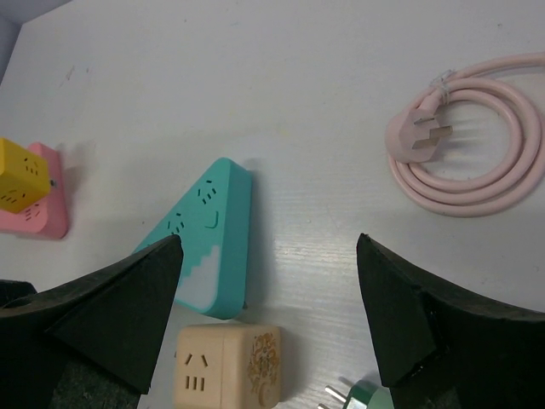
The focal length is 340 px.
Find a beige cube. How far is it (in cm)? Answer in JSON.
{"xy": [227, 364], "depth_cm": 21.2}
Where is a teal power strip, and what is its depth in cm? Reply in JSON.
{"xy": [209, 217], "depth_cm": 27.5}
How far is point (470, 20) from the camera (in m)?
0.26
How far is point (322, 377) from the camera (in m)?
0.24
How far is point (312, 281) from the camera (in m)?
0.26
